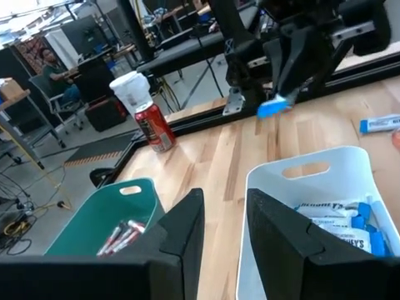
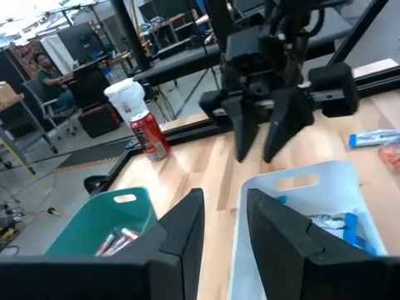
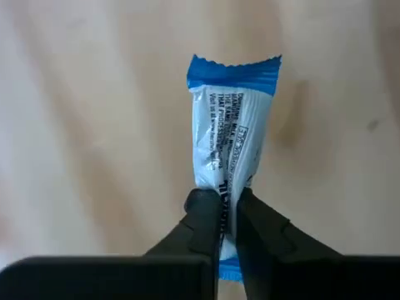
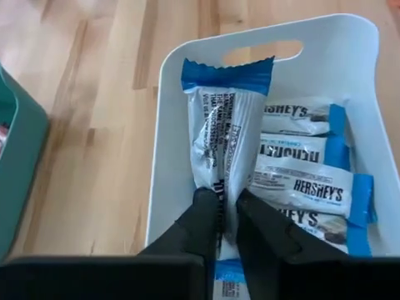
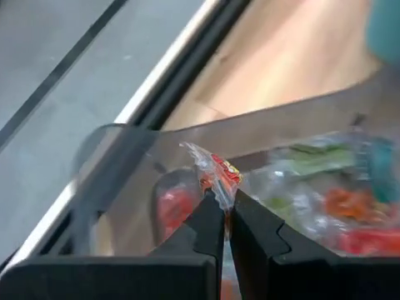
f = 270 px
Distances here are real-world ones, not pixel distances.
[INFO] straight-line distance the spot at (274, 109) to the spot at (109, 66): 4.2 ft.
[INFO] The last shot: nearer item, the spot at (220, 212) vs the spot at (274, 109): The spot at (220, 212).
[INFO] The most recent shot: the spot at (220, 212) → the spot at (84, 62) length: 4.9 ft.
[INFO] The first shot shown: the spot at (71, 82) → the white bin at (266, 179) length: 14.8 ft.
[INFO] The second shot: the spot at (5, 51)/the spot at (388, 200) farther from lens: The spot at (5, 51).
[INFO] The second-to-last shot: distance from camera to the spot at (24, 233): 0.8 ft.
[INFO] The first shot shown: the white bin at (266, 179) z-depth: 1.2 ft.
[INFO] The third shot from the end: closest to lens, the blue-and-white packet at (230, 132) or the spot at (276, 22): The blue-and-white packet at (230, 132).
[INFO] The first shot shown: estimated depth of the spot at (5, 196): 11.2 ft.
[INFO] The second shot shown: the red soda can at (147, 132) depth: 2.2 ft.
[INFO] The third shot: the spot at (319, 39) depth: 0.4 ft.
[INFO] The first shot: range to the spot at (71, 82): 13.8 ft.
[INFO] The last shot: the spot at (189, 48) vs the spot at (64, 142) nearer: The spot at (189, 48).
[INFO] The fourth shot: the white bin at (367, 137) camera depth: 0.6 ft.
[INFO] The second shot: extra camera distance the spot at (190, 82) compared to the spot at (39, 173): 2.7 ft.
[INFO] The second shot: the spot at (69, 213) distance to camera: 8.4 ft.
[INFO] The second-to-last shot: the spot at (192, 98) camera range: 0.3 ft.
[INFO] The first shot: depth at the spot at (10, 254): 7.9 ft.
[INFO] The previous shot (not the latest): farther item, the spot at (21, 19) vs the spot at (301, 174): The spot at (21, 19).
